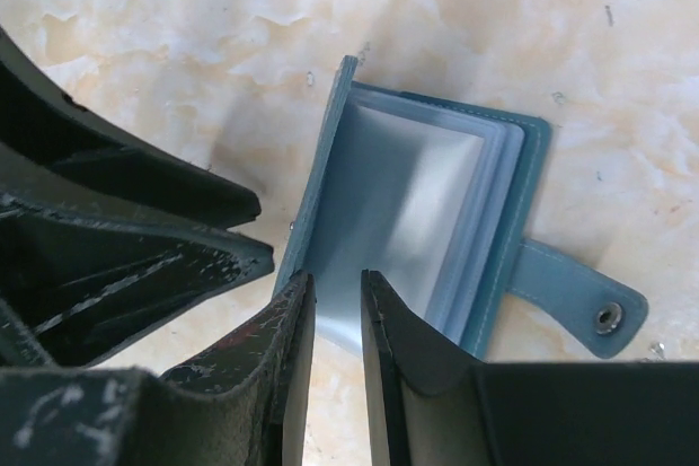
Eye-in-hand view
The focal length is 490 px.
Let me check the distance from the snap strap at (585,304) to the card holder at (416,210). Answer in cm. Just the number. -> 7
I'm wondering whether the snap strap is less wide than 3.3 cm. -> Yes
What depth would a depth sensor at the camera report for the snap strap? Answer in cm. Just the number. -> 17
